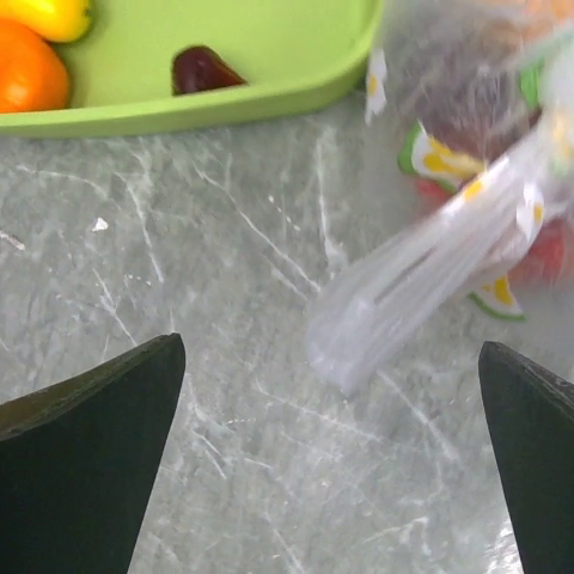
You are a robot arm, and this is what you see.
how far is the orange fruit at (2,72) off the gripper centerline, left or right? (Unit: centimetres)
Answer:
Maybe 24.0 centimeters left.
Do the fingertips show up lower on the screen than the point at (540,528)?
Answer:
No.
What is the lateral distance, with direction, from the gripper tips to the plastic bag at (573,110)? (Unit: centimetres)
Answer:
Around 9.7 centimeters right.
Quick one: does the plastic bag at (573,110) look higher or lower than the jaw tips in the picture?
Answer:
The plastic bag at (573,110) is higher in the picture.
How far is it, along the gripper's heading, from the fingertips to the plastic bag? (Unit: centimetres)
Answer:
The plastic bag: 11.2 centimeters.
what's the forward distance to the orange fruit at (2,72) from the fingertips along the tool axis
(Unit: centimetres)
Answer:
Looks like 26.1 centimeters.
